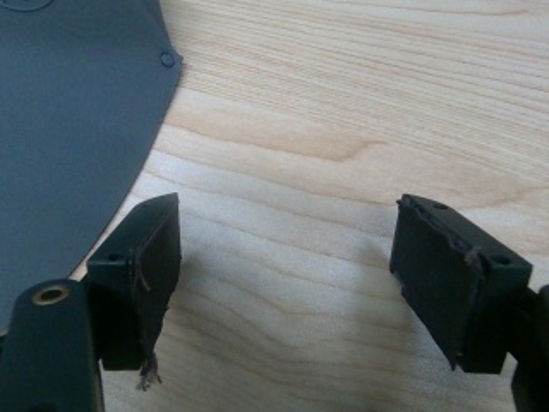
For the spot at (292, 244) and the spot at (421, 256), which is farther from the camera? the spot at (292, 244)
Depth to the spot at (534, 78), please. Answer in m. approx. 0.158 meters
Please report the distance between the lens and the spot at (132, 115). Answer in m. approx. 0.147 meters
